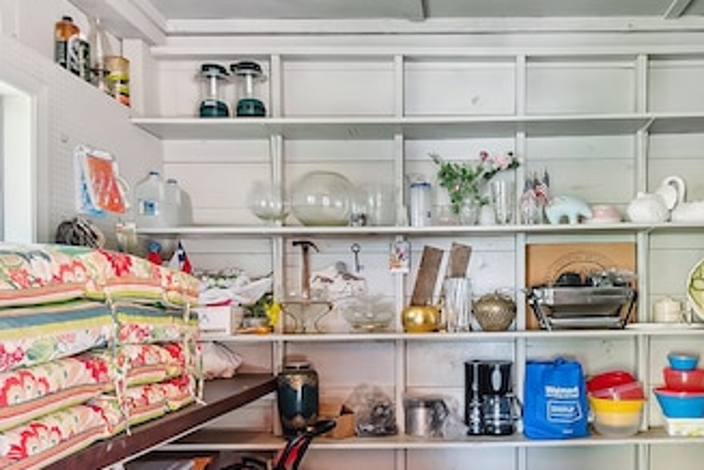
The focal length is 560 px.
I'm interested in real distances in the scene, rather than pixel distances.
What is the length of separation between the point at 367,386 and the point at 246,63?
5.48 ft

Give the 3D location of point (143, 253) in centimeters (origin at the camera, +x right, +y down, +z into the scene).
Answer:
(-95, 11, 287)

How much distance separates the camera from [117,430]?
1578mm

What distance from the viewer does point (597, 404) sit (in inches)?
92.7

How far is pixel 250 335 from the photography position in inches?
104

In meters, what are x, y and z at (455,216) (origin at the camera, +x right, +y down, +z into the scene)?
(0.53, -0.08, 2.73)

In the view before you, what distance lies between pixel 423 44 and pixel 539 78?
0.61 m

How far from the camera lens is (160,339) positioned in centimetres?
189

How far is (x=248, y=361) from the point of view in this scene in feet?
9.59

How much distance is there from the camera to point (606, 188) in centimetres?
273

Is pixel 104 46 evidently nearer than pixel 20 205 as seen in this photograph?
No

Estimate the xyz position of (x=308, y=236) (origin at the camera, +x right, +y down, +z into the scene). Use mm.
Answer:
(-185, 24, 2892)

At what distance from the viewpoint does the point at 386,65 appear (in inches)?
117

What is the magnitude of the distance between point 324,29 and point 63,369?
207 centimetres

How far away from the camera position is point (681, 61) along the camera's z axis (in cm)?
272

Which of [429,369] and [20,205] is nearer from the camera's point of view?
[20,205]

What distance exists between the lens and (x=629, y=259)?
264cm

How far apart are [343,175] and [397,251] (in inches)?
18.5

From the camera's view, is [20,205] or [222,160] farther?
[222,160]

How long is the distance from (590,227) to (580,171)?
51cm

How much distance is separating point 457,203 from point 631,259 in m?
0.94
